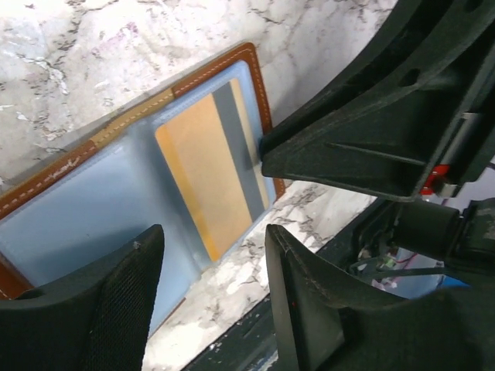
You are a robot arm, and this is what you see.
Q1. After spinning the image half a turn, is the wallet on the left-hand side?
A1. No

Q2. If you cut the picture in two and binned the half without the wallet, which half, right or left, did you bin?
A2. Right

